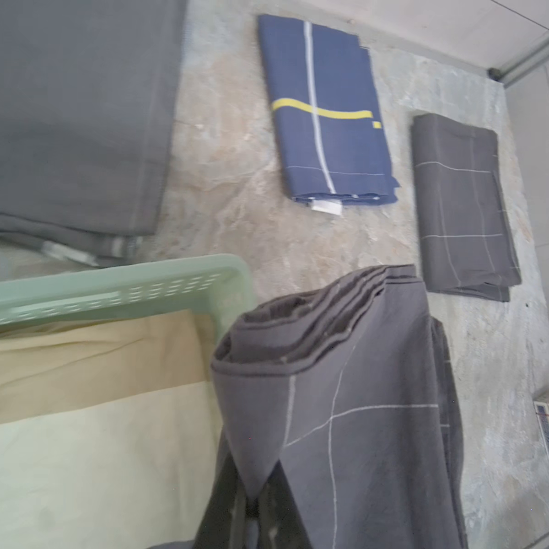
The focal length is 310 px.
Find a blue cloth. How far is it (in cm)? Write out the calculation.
Position in the image: (354, 168)
Edges: (309, 23), (346, 203)
Size in pixels = sqrt((346 - 309)**2 + (203 - 23)**2) = 184 px
True size ~ 21.1 cm
Depth = focal length * true size / size in pixels = 310 * 21.1 / 184 = 35.5 cm
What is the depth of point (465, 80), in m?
0.529
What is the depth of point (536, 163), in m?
0.549
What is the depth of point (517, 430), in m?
0.456
